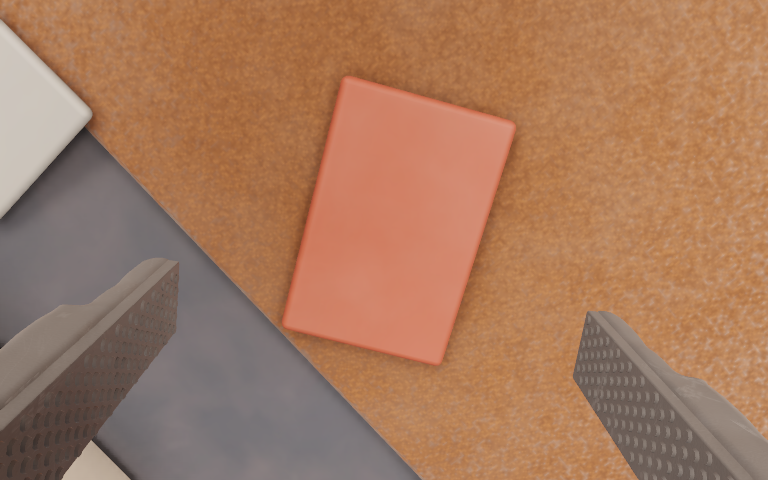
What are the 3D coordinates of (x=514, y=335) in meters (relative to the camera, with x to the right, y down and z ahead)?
(0.073, 0.054, 0.362)

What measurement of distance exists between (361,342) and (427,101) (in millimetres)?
134

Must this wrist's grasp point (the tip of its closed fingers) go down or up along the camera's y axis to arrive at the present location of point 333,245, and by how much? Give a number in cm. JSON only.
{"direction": "up", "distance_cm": 2.3}

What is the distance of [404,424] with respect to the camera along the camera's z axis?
37.6cm

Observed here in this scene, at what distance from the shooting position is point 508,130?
0.325 meters

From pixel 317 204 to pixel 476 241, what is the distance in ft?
0.281

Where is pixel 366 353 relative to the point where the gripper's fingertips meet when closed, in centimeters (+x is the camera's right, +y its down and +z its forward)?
(-0.9, 3.8, 15.8)

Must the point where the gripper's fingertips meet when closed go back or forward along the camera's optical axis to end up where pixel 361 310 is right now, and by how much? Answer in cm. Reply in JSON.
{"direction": "forward", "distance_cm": 14.2}

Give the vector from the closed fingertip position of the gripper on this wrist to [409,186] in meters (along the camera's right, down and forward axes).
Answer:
(0.014, -0.053, 0.126)

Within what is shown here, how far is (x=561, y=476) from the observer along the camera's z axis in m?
0.385

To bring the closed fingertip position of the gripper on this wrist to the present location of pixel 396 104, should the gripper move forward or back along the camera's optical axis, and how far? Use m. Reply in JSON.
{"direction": "forward", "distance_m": 0.115}

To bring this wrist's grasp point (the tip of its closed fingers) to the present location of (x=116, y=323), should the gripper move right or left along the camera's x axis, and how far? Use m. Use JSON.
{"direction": "left", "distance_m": 0.062}

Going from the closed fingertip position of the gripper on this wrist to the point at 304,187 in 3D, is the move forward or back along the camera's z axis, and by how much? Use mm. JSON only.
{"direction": "forward", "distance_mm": 133}

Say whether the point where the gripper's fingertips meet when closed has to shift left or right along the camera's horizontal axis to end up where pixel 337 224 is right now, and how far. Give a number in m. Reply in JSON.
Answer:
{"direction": "left", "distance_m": 0.023}

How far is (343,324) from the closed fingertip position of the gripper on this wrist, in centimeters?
14.7

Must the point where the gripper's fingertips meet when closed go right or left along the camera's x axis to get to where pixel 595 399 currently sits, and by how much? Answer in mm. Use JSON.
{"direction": "right", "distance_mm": 63}

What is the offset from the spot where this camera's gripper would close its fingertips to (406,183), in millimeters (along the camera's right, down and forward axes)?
(12, -55, 125)

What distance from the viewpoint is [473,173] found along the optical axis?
1.085 feet

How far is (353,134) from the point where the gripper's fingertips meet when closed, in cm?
14.3

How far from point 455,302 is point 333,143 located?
107mm
